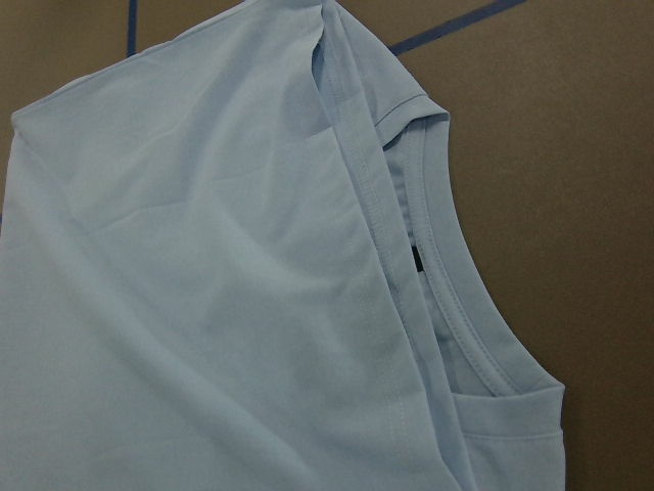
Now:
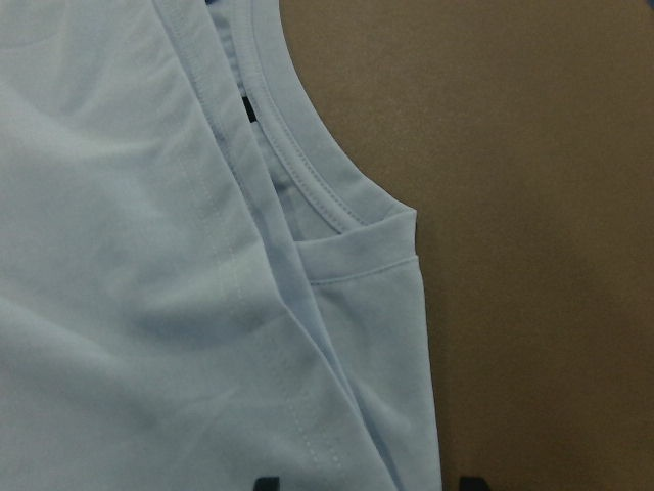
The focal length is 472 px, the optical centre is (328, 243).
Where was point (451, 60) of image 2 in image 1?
[612, 235]
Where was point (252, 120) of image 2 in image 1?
[420, 270]
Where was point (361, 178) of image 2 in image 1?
[515, 343]
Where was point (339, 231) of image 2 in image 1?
[493, 393]
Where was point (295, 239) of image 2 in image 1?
[453, 391]
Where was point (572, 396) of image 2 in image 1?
out of view
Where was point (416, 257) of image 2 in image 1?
[561, 432]
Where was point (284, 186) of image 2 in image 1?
[445, 339]
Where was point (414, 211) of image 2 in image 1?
[562, 386]
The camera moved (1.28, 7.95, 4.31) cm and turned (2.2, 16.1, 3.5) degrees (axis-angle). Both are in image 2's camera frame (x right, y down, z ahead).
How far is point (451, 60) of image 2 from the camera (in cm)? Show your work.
Same point in image 1: (612, 235)
Lens distortion: small
Corrected for the turn = (612, 235) rotated by (-2.2, -16.1, -3.5) degrees = (454, 242)
Disparity in y = 242 − 60 = 182 px
Pixels from centre = 242 − 243 = -1 px
Depth = (focal length × move down − pixels from centre × move ahead) / disparity = (472 × 7.95 − (-1) × 4.31) / 182 = (3752.4 − (-4.31)) / 182 = 3756.71 / 182 = 20.6 cm
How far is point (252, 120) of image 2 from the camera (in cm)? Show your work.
Same point in image 1: (420, 270)
Lens distortion: small
Corrected for the turn = (420, 270) rotated by (-2.2, -16.1, -3.5) degrees = (288, 286)
Disparity in y = 286 − 120 = 166 px
Pixels from centre = 286 − 243 = 43 px
Depth = (focal length × move down − pixels from centre × move ahead) / disparity = (472 × 7.95 − 43 × 4.31) / 166 = (3752.4 − 185.33) / 166 = 3567.07 / 166 = 21.5 cm
